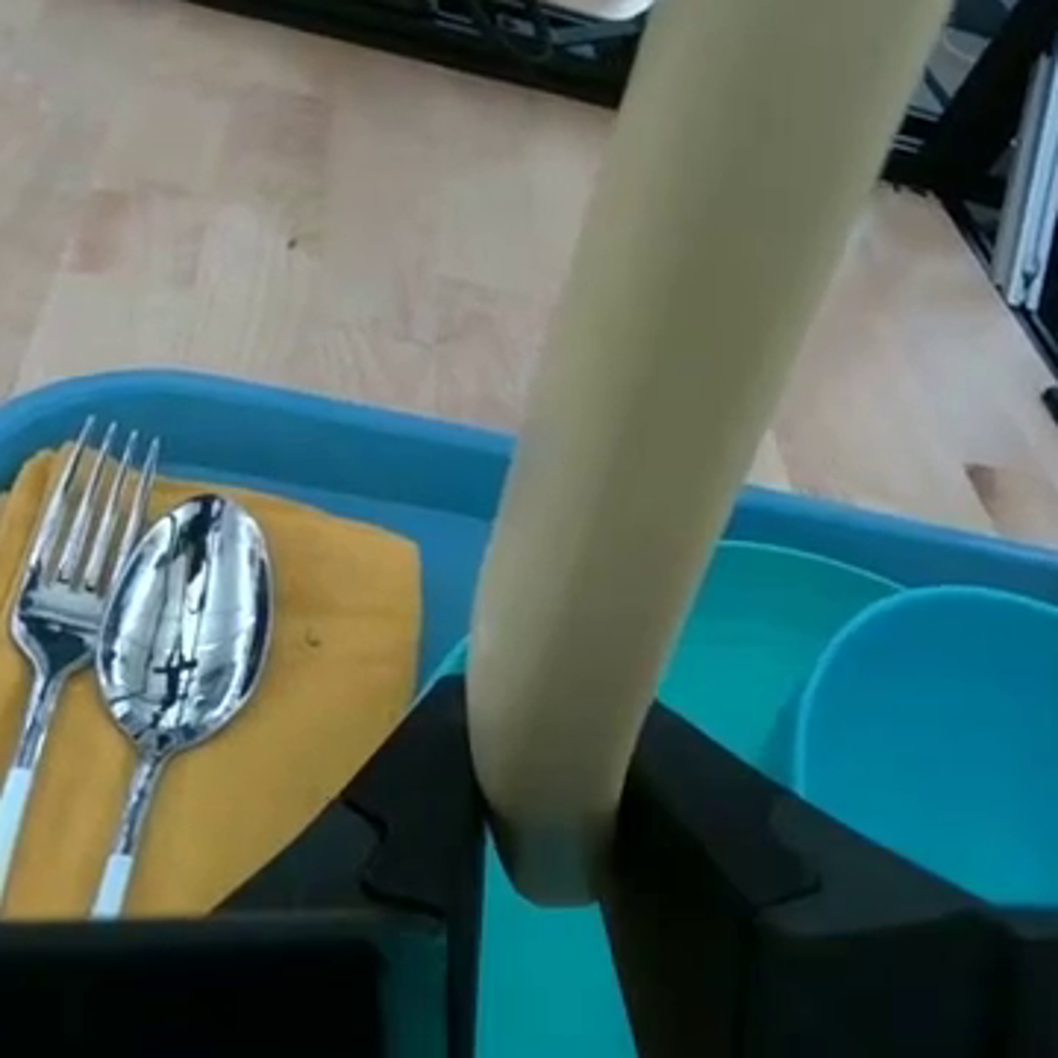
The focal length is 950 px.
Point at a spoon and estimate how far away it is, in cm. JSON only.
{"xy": [192, 601], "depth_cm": 23.1}
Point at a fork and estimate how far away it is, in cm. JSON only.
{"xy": [66, 586], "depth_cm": 23.8}
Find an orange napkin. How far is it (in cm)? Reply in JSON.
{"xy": [251, 783], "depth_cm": 22.7}
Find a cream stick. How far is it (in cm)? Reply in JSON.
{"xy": [771, 77], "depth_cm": 5.2}
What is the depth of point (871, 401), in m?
0.409
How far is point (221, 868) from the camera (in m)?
0.214
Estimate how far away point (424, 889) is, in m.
0.062
